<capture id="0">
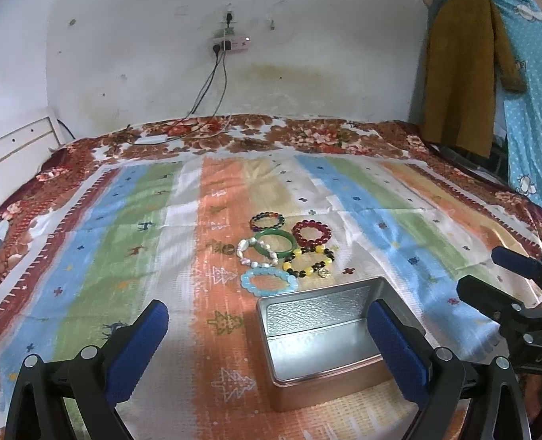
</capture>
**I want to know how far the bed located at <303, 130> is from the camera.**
About 105.0 centimeters.

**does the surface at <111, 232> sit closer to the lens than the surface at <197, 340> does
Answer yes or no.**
No.

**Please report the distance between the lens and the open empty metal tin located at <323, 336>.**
About 25.1 centimeters.

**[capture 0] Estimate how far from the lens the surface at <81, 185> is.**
About 59.7 centimeters.

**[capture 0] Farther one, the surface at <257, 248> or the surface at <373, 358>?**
The surface at <257, 248>.

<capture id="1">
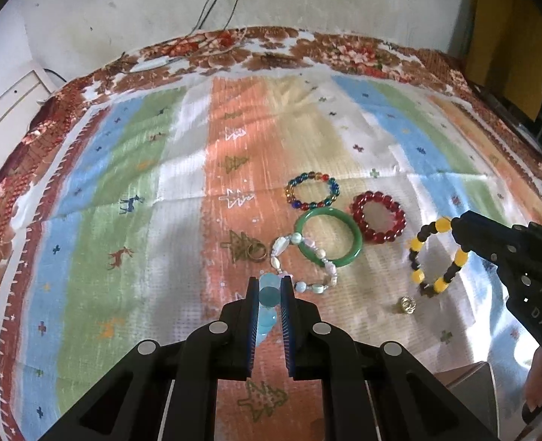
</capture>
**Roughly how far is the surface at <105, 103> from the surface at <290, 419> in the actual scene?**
About 79.0 centimeters.

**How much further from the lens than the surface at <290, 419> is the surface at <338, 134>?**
About 21.4 centimeters.

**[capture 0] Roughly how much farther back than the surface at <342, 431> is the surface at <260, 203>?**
About 38.0 centimeters.

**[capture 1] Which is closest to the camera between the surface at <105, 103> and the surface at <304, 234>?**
The surface at <304, 234>.

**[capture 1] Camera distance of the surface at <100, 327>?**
About 16.9 centimeters.

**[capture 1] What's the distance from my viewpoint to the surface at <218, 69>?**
About 54.8 centimeters.

